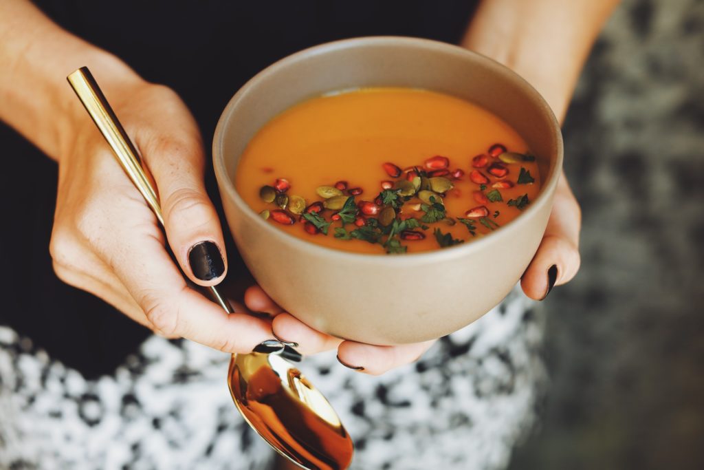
Relative to the camera, the beige bowl near <376, 276> sits at a depth of 335mm.
Between pixel <493, 388> and the beige bowl near <376, 276>, the distance is 244mm.
From the orange soup near <387, 172> to the spoon handle near <123, 147> it is 111mm.
The image puts the orange soup near <387, 172> at a depth of 401mm.
When pixel <485, 393> and the spoon handle near <123, 147> are compared by distance to the camera, the closer is the spoon handle near <123, 147>.
From the lens, pixel <309, 193> is about 395mm away.
